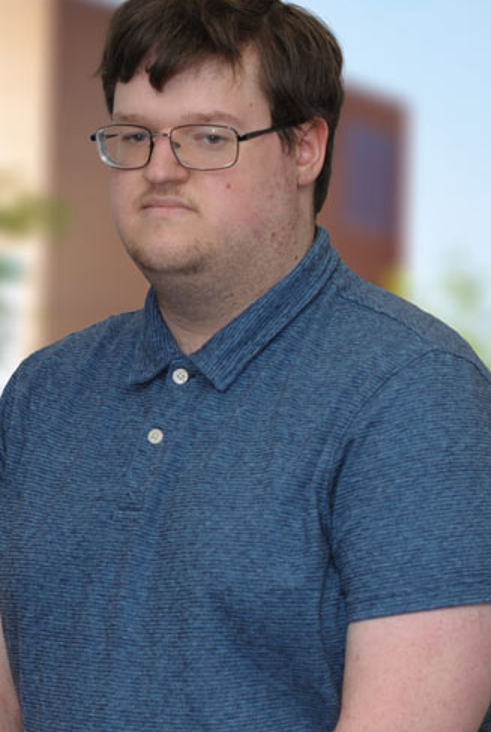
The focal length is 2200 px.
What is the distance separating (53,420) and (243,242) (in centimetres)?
42

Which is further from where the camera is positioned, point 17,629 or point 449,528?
point 17,629

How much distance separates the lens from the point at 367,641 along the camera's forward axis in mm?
2183

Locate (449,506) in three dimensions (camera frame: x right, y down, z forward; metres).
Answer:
(0.20, 0.14, 2.19)

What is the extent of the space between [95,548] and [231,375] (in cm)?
25

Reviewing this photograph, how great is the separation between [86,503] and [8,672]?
376 millimetres

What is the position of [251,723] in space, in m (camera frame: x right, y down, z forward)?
(0.01, 0.38, 2.31)

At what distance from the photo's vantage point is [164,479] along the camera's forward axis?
248cm

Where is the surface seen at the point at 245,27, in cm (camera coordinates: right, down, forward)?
(0, -38, 251)

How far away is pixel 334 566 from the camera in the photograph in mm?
2315

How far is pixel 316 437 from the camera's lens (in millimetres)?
2322

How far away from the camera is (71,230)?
13754 mm

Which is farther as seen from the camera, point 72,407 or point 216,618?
point 72,407

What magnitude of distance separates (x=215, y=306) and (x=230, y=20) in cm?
34

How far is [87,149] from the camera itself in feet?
45.2

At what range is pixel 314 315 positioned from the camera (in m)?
2.55

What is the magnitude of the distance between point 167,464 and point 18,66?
11.5 metres

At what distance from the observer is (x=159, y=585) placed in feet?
7.84

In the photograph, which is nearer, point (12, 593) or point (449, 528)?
point (449, 528)

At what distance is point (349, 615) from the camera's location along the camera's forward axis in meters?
2.23

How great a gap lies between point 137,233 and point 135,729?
0.56 metres
